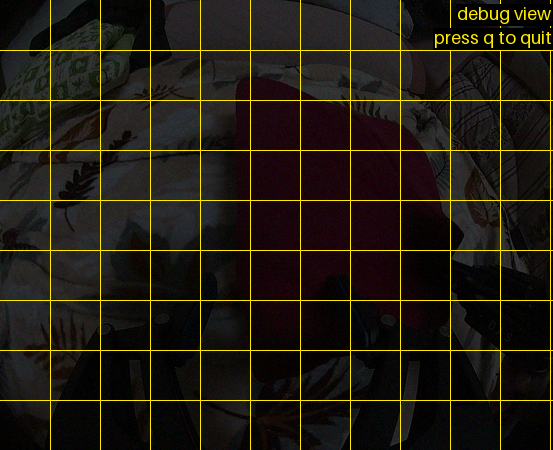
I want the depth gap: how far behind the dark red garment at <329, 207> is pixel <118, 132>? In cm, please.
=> 9.4 cm
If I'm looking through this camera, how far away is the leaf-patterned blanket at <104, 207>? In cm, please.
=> 16.8 cm
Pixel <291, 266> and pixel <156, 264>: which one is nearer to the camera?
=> pixel <291, 266>
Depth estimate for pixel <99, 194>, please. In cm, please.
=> 17.4 cm
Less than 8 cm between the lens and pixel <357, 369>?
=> no
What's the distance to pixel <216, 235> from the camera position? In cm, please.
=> 17.3 cm
